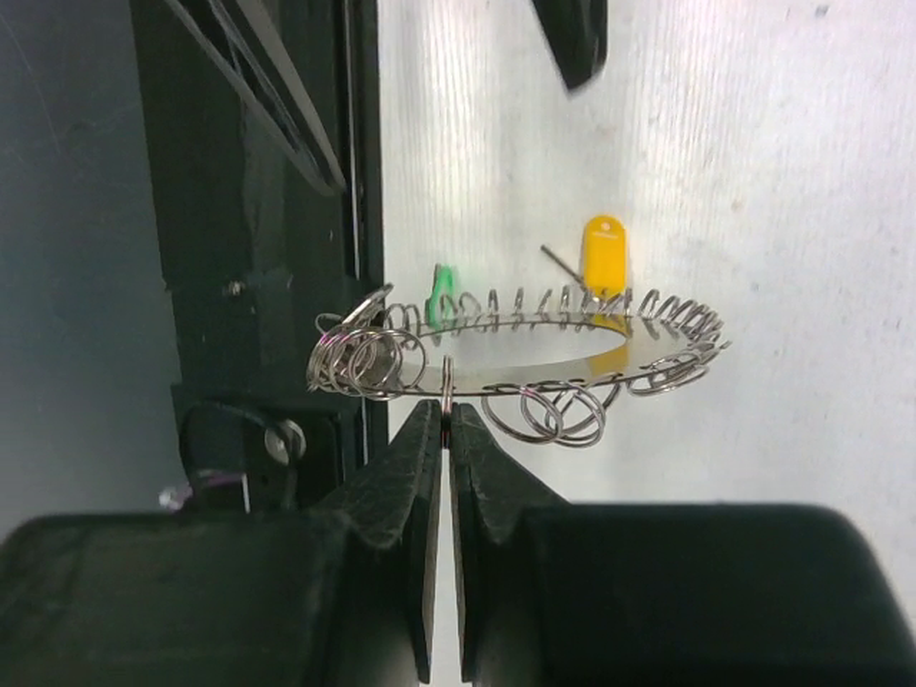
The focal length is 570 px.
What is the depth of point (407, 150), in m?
0.321
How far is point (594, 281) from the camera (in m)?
0.310
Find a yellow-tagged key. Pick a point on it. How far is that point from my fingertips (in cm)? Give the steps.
Where the fingertips would meet: pixel (444, 412), depth ≈ 14.9 cm
Yellow-tagged key: pixel (606, 235), depth ≈ 30.5 cm
Ahead = object depth - fingertip depth = 30.5 - 14.9 = 15.6 cm
Right of the fingertips ≈ 8.5 cm
Down from the fingertips ≈ -7.6 cm
Distance = √(ahead² + right² + down²) = √(15.6² + 8.5² + (-7.6)²) = 19.3 cm
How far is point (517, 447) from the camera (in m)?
0.345
